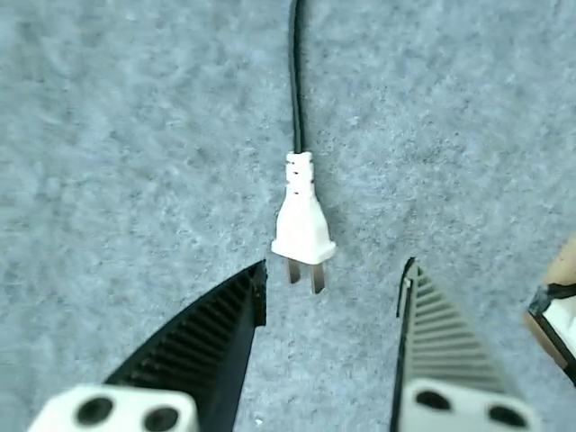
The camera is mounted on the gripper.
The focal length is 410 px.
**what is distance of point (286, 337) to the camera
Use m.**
Approximately 0.185 m.

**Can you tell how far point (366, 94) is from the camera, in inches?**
Approximately 5.6 in.

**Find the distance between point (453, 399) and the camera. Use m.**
Approximately 0.074 m.

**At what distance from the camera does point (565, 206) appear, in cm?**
Approximately 17.2 cm.

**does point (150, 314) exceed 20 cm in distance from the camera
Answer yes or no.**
No.

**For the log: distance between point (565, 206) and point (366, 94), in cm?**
Approximately 10.2 cm.

